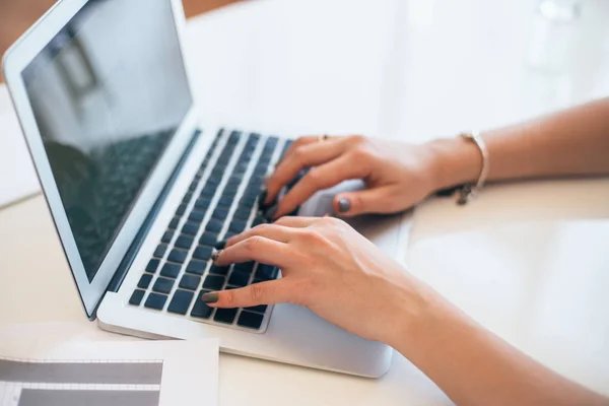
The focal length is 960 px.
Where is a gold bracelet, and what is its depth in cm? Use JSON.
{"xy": [483, 173], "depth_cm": 101.1}
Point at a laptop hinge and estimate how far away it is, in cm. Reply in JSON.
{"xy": [148, 221], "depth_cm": 93.4}
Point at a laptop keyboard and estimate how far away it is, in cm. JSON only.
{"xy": [208, 226], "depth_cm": 93.6}
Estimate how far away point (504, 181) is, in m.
1.024
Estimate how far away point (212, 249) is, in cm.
91.0
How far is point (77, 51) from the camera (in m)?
0.820
